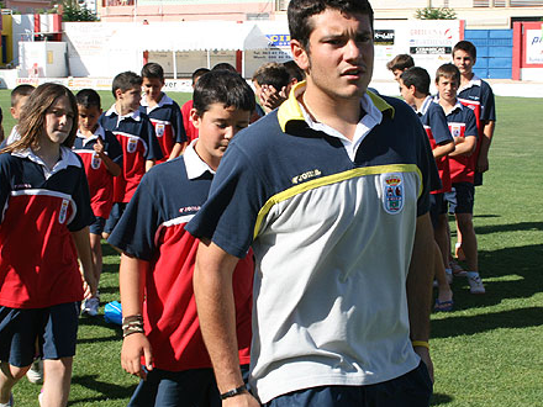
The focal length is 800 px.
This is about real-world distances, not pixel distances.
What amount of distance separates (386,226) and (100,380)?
368 centimetres

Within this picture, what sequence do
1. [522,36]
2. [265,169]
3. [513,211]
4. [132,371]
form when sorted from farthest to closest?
[522,36] → [513,211] → [132,371] → [265,169]

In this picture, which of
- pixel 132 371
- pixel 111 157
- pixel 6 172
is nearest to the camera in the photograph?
pixel 132 371

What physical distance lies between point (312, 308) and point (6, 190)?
2468 mm

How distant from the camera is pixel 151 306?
356 centimetres

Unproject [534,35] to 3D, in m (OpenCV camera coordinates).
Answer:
(13.80, -8.82, 41.48)

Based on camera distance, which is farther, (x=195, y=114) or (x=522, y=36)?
(x=522, y=36)

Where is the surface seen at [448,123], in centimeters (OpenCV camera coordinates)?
(170, -76, 763)

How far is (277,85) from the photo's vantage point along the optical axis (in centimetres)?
625

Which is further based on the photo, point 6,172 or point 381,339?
point 6,172

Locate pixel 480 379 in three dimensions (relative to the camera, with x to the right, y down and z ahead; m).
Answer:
(1.42, 1.19, 5.42)

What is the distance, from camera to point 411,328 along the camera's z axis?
8.88 feet

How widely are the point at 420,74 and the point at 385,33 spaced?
3925 cm

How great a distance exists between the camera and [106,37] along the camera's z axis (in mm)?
55893

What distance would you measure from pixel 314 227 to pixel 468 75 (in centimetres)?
648

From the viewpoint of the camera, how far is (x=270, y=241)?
2437 millimetres

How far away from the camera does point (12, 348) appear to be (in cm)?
437

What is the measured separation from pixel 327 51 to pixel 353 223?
527mm

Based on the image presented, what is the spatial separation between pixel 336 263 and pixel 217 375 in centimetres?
49

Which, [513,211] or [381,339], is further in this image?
[513,211]

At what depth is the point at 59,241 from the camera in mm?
4398

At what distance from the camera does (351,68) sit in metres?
2.38

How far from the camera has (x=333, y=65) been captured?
7.88ft
